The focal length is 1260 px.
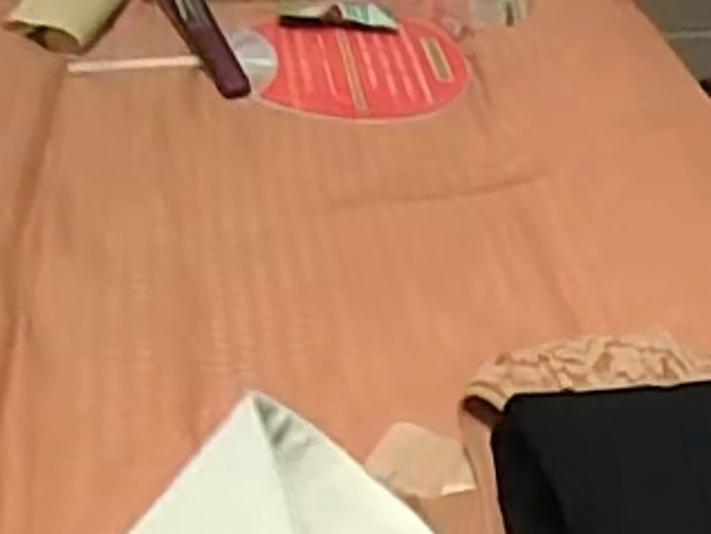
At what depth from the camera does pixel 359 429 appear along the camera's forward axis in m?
0.699

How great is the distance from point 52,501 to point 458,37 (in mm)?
681

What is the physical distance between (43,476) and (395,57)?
55.2 centimetres

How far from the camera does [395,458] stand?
2.101 ft

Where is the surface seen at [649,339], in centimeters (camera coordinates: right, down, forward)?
(15.0, 3.7, 63.4)

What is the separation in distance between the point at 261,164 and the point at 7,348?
0.869 feet

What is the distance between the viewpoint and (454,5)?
1.245 m

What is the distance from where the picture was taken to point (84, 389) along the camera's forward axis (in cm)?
69.7

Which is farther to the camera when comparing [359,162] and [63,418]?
[359,162]

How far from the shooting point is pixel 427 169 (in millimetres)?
920

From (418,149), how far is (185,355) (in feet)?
0.981

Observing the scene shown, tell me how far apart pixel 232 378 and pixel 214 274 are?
96 millimetres

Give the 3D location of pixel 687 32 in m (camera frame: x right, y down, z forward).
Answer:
(0.469, -0.332, 1.748)

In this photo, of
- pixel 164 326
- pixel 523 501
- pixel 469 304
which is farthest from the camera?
pixel 469 304

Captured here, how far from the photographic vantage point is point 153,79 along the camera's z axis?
1040 mm

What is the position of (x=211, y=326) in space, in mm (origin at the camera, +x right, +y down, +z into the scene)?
(-84, 35, 749)

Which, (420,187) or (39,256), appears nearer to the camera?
(39,256)

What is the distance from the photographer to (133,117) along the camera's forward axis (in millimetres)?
957

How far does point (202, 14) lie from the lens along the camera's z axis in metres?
1.132

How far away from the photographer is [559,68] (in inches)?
43.77

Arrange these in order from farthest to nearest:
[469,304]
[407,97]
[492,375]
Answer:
[407,97]
[469,304]
[492,375]

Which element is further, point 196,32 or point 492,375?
point 196,32

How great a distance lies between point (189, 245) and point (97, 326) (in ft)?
0.326
